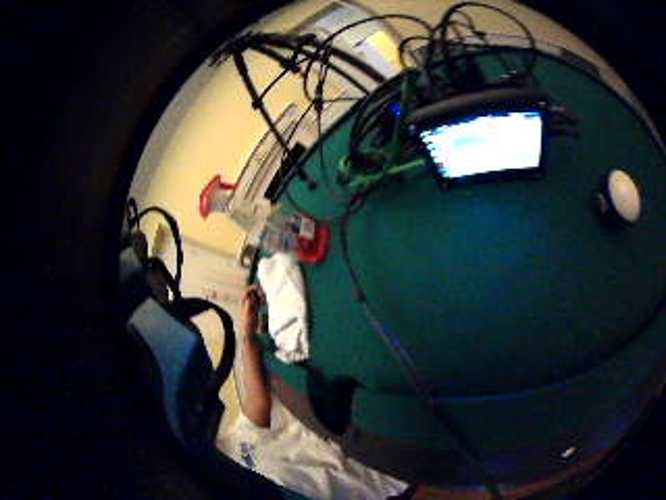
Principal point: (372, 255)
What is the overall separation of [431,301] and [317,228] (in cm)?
29.0

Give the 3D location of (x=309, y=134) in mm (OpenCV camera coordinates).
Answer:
(-955, -1808, 1854)

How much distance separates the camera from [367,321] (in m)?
0.22

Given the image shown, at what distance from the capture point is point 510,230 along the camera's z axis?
0.12 m

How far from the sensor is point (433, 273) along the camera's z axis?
0.17 meters

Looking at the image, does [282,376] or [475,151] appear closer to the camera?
[475,151]

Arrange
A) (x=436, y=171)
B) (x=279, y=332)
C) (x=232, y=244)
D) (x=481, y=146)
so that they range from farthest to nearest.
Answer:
(x=232, y=244)
(x=279, y=332)
(x=436, y=171)
(x=481, y=146)

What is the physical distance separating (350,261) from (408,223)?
12.2 cm

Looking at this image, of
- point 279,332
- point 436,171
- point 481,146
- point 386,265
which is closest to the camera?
point 481,146

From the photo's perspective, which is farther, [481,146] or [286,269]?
[286,269]

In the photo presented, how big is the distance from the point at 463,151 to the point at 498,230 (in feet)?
0.28

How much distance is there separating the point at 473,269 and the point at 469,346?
7.7cm

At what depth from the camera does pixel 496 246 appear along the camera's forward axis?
0.13m

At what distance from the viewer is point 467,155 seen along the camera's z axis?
12.5cm

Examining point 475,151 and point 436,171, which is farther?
point 436,171

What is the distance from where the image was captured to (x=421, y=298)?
0.575 feet

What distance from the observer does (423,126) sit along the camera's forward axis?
11.3 centimetres

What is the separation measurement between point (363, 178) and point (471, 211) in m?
0.16

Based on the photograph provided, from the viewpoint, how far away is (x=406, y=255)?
0.21 metres

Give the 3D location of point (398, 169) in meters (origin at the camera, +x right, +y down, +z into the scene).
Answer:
(0.037, -0.126, 0.212)

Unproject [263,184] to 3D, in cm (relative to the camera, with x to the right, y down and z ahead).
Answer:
(-192.1, -124.8, 223.5)

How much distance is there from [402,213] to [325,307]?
0.22 m

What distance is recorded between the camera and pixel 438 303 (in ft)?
0.53
